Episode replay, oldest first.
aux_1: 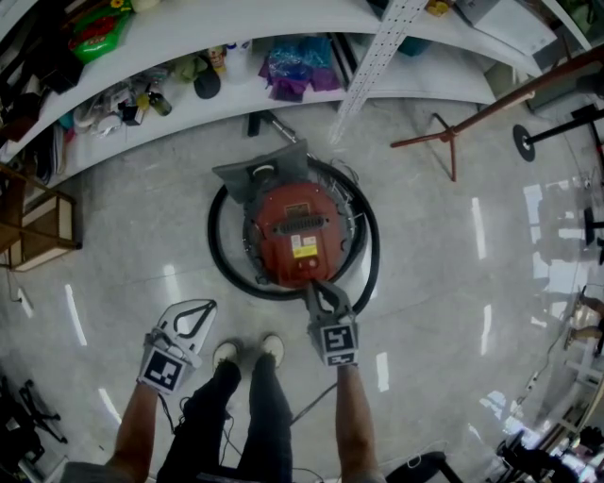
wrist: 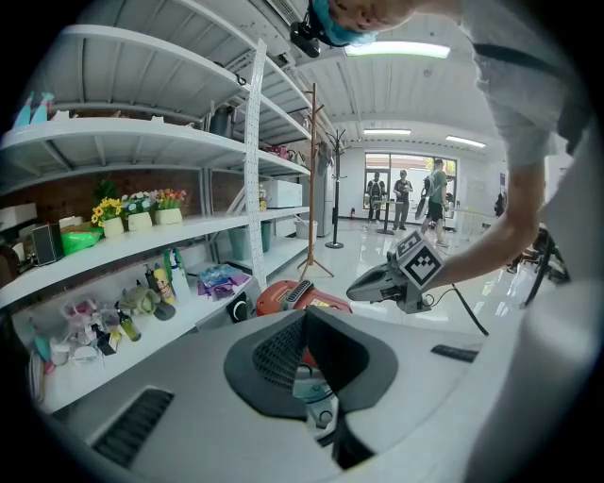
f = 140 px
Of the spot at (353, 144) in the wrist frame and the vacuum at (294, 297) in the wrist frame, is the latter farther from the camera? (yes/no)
no
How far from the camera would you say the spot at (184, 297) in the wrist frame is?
~61.6 cm
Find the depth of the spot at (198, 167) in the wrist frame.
~93.3 cm
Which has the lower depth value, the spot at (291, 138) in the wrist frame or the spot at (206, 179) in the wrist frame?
the spot at (206, 179) in the wrist frame
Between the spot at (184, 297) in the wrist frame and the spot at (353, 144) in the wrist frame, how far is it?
~570.9 cm
